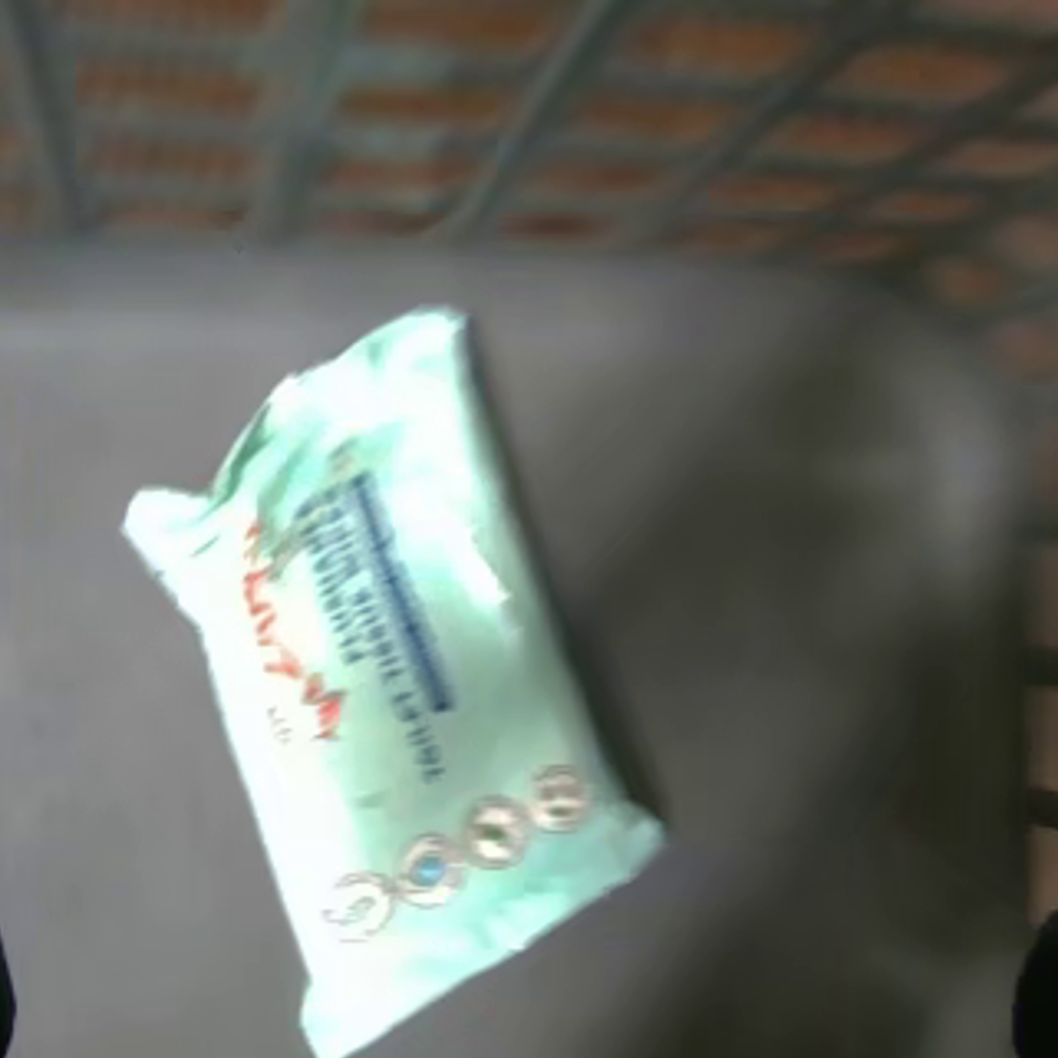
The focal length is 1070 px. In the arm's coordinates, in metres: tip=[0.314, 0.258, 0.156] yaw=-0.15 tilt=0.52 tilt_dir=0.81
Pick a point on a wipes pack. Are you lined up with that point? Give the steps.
Wipes pack: pixel (390, 674)
Where the gripper would land: (302, 734)
Gap right in the picture ≈ 0.018 m
Gap up in the picture ≈ 0.012 m
Picture right, in the arm's axes = (cos(yaw), sin(yaw)) = (cos(-0.15), sin(-0.15)) = (0.989, -0.149)
Picture up, in the arm's axes = (-sin(yaw), cos(yaw)) = (0.149, 0.989)
Move = gap right · picture right + gap up · picture up = 0.018 · (0.989, -0.149) + 0.012 · (0.149, 0.989) = (0.020, 0.009) m
Goal = tip + move = (0.314, 0.258) + (0.020, 0.009) = (0.334, 0.267) m
Length of the move = √(0.020² + 0.009²) = 0.022 m
Lined up (within 0.02 m)? 0.022 ≥ 0.02, so no
